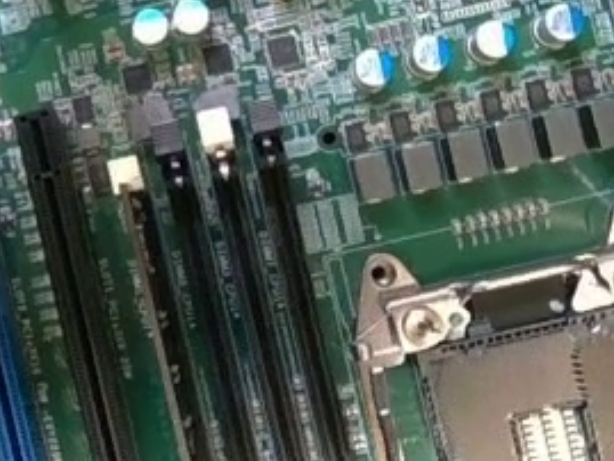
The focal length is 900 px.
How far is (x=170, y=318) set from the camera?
0.665 ft

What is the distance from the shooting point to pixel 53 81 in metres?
0.201

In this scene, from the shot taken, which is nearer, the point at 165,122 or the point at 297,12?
the point at 165,122

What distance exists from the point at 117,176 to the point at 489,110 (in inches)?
3.35

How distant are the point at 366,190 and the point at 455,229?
0.91 inches

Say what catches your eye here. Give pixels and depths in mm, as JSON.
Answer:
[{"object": "CPU socket", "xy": [548, 441], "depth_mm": 214}]

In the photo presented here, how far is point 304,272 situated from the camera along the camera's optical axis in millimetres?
202

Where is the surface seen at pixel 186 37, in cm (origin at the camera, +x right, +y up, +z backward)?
(-2.7, 4.4, -20.0)

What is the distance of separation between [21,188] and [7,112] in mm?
18

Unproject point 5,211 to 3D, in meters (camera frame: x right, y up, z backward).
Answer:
(-0.070, 0.004, -0.201)

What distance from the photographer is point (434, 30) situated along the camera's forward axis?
210mm

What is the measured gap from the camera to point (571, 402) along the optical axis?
213 mm

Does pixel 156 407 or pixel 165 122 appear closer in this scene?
pixel 165 122

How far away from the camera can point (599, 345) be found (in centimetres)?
21.3

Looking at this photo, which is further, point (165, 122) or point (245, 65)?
point (245, 65)

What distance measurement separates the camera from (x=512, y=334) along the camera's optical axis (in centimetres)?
21.0

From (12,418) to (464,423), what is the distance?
101 mm

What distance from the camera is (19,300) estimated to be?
0.202 m
